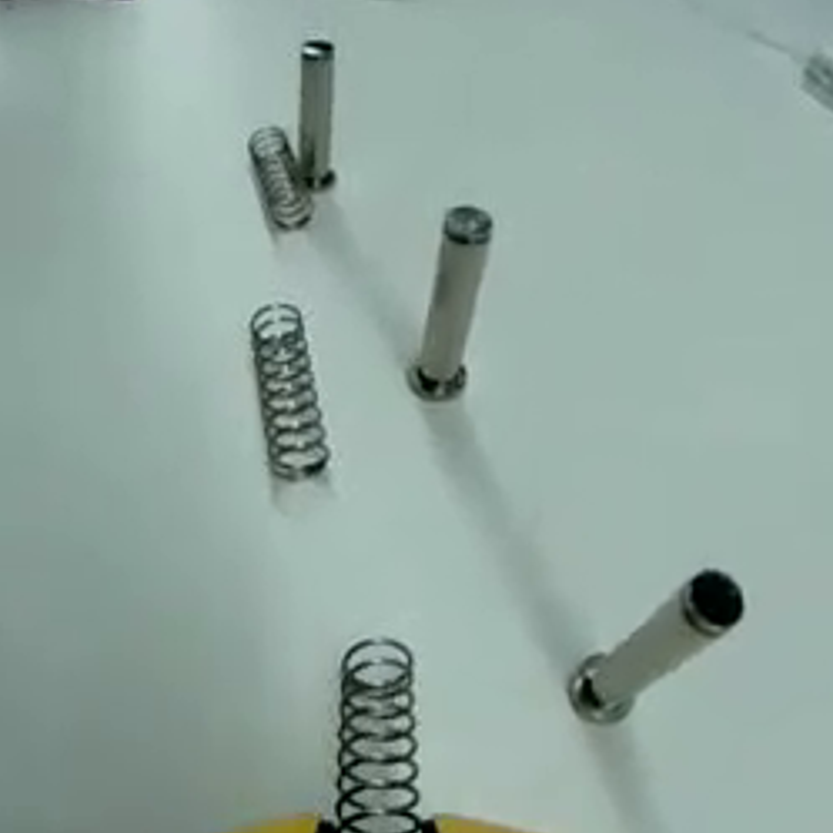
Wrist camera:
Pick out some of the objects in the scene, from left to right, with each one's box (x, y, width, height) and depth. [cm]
1. silver metal rod: [294, 40, 41, 151], 23.1 cm
2. silver metal rod: [408, 207, 84, 194], 19.3 cm
3. silver metal rod: [569, 569, 177, 154], 10.9 cm

